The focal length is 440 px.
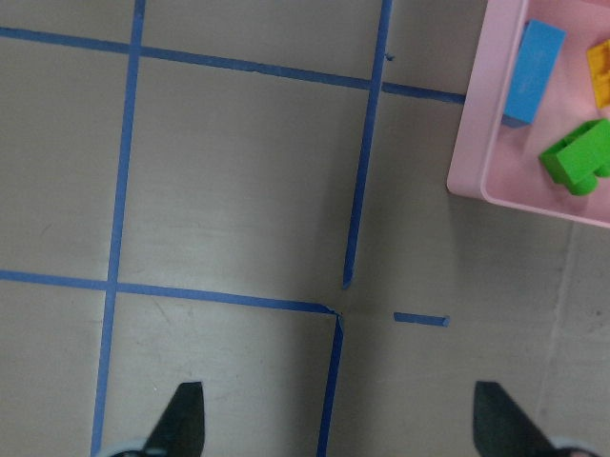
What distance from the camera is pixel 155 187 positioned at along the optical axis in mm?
448

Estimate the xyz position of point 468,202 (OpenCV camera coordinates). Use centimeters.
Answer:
(17.0, -2.7, 47.0)

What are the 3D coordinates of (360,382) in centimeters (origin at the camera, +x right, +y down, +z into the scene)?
(5.6, 16.9, 48.0)

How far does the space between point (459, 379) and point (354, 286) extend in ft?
0.524

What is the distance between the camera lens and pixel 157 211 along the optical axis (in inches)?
17.74

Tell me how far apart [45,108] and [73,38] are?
74 mm

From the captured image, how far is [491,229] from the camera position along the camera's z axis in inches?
18.64

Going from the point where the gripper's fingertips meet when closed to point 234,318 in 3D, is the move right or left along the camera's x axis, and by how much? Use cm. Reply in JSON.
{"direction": "left", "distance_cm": 9.0}

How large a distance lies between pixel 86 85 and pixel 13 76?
70 mm

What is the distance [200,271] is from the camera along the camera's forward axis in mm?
459

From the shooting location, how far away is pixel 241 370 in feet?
1.545

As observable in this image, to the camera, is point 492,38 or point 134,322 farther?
point 134,322

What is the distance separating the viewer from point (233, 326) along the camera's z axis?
1.529 feet

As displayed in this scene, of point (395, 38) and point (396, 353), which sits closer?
point (395, 38)

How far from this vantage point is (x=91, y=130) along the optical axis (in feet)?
1.441

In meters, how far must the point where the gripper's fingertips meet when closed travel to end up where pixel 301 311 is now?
0.311

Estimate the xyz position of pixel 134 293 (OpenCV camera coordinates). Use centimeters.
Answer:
(-18.1, 6.9, 45.7)

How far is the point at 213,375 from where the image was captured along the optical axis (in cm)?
47.0

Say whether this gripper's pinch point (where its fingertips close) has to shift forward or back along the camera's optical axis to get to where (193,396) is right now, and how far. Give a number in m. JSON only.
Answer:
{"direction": "back", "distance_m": 0.027}

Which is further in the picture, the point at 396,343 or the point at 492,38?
the point at 396,343

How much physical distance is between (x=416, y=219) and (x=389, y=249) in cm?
4.4

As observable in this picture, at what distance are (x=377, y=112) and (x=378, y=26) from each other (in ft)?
0.282

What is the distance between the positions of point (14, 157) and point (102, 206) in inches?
3.81

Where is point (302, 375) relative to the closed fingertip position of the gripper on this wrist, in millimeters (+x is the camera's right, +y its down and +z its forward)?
(-19, 101, 315)

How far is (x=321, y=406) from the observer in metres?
0.480
